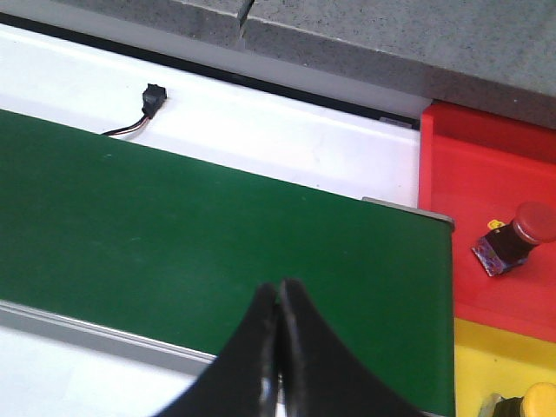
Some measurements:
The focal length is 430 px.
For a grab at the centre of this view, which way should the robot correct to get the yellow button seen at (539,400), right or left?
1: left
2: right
2: right
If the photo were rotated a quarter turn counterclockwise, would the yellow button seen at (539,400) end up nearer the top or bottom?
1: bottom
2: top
2: top
